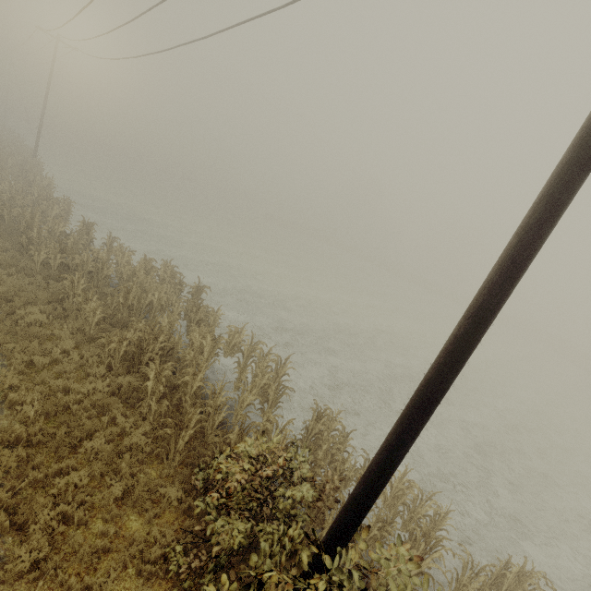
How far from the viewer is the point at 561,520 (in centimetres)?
1125

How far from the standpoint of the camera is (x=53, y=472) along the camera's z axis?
616cm

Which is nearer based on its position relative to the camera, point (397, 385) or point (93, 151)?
point (397, 385)

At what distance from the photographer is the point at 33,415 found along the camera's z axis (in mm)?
7254

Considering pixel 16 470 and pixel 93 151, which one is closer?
pixel 16 470

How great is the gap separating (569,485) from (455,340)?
57.8ft

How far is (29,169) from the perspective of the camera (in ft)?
75.5

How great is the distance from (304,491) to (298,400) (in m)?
6.97

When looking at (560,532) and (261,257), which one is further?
(261,257)

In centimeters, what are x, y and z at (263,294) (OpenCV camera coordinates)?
(-240, -10, 2223)

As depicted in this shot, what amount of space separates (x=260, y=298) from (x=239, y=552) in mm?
16575

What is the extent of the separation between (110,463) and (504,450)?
54.7 feet

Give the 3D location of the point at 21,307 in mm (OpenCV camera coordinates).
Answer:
(-9381, 427, 10125)

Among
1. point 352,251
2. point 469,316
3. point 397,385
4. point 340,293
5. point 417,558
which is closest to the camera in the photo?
point 469,316

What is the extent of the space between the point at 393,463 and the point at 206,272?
20492mm

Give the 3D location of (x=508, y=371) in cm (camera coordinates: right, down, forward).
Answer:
(1985, 711, 2756)

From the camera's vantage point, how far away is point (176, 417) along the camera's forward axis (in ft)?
27.6

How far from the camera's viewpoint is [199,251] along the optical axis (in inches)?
1038

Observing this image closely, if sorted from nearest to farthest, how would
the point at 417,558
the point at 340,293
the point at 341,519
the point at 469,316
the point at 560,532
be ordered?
the point at 469,316, the point at 341,519, the point at 417,558, the point at 560,532, the point at 340,293

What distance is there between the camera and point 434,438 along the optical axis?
13.1 meters

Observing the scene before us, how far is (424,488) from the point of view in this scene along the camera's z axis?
399 inches
